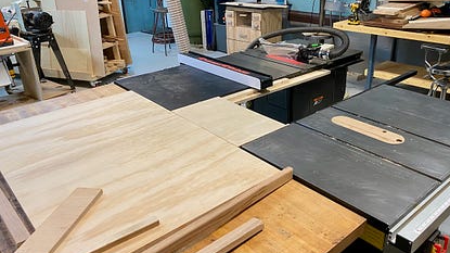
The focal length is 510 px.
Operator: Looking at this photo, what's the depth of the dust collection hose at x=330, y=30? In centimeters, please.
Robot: 407.9
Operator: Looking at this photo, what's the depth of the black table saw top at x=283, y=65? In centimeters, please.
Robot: 368.7
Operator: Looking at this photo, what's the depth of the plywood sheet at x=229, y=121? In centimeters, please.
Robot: 296.5
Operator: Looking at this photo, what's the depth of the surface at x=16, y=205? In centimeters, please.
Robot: 242.4
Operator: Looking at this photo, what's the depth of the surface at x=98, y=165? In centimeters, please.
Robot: 259.3
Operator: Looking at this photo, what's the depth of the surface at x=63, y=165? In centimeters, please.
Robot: 259.7
